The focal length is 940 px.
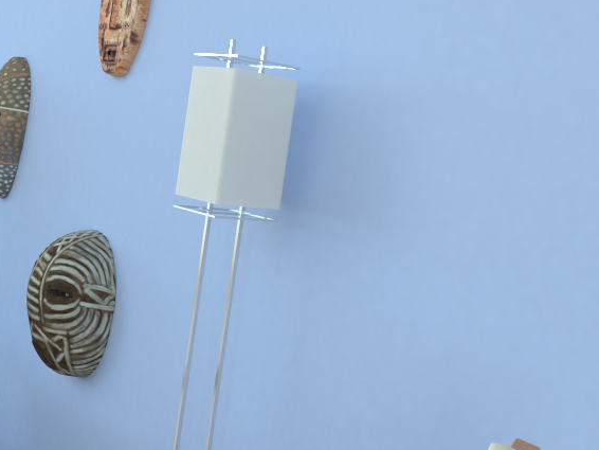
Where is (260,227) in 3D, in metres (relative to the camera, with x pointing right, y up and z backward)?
(-0.10, 0.00, -2.35)

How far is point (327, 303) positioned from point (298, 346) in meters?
0.14

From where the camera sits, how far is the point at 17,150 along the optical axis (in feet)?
11.5

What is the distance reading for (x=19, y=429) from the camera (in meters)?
3.37

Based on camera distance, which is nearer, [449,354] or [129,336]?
[449,354]

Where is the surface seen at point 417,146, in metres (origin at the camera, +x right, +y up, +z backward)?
(0.25, 0.16, -1.94)

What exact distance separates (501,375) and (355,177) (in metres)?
0.57

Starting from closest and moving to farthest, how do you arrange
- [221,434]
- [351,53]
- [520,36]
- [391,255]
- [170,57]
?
[520,36]
[391,255]
[351,53]
[221,434]
[170,57]

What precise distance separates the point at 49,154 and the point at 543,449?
221cm

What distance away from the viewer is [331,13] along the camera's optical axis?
2181 mm

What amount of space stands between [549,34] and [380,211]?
1.78ft

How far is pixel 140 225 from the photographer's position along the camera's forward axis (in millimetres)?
2813

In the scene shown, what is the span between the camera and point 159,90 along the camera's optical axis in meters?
2.78

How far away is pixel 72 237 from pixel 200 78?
1.02m

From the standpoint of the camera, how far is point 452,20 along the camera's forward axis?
188 cm

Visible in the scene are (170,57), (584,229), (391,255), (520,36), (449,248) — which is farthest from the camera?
(170,57)

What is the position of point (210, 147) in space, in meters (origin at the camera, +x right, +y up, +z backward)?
(-0.20, 0.17, -2.09)

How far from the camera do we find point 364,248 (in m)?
2.05

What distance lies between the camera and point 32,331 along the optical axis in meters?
2.96

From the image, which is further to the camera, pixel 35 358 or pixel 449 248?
pixel 35 358

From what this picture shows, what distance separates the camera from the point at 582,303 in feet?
5.30

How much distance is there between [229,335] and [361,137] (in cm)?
67

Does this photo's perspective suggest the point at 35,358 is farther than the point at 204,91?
Yes
